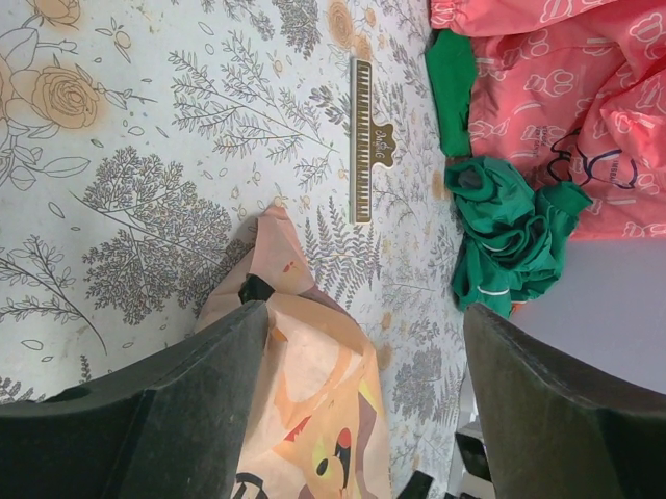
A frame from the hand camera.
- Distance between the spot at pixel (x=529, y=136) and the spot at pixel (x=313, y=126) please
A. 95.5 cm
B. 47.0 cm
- B. 47.0 cm
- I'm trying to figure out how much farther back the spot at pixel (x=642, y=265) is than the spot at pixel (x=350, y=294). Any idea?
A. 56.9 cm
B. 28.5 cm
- B. 28.5 cm
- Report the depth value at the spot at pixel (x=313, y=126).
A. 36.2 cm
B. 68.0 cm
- A. 36.2 cm
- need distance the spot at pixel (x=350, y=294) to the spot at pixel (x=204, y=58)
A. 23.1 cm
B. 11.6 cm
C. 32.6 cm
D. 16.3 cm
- A. 23.1 cm
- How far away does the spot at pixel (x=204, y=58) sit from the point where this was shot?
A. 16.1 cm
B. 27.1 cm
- B. 27.1 cm
